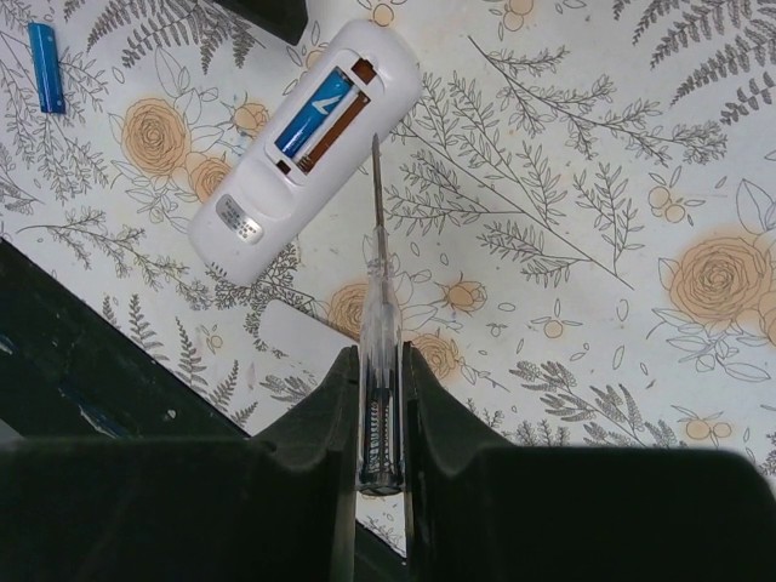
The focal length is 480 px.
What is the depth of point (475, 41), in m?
0.21
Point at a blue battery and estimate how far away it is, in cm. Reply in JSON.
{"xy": [335, 87], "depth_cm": 20.9}
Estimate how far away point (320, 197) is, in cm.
23.2
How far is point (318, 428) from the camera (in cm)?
8.4
